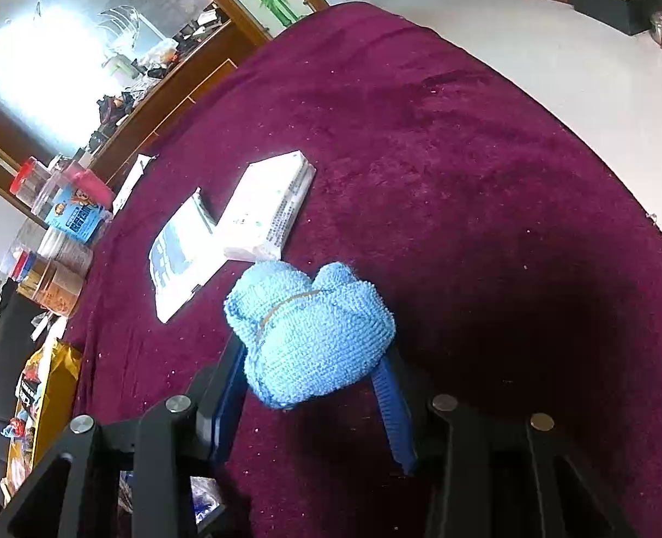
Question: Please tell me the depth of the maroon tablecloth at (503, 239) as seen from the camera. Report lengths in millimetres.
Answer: Approximately 125 millimetres.

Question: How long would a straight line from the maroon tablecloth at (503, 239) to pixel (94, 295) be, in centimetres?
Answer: Approximately 52.2 centimetres.

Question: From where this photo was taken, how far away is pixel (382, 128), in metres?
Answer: Approximately 0.209 metres.

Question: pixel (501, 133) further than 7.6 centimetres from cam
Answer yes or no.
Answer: Yes.

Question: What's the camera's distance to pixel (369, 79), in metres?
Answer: Approximately 0.251 metres.

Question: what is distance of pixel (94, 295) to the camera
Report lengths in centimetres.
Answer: Approximately 41.8 centimetres.

